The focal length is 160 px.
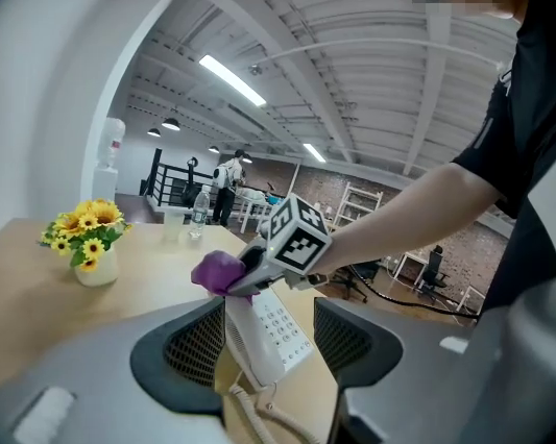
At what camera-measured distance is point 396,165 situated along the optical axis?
364.7 cm

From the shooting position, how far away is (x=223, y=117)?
4217 millimetres

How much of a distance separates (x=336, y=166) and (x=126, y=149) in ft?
22.531

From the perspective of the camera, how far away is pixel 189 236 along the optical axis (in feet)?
2.072

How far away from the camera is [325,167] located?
16.641 feet

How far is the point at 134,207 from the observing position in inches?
103.03

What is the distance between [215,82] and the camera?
7.804ft

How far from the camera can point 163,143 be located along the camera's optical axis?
4.361 m

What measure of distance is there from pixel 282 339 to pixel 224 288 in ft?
0.518

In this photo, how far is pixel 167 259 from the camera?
16.41 inches

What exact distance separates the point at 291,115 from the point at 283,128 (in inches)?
29.00

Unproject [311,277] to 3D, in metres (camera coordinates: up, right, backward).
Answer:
(-0.087, 0.053, -0.235)

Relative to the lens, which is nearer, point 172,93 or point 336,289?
point 336,289

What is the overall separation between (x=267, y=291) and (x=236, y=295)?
136mm

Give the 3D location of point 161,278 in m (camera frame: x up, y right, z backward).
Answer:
(-0.147, -0.299, -0.330)

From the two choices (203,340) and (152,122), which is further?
(152,122)

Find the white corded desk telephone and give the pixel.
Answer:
[268,330]

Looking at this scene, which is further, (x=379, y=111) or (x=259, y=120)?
(x=259, y=120)
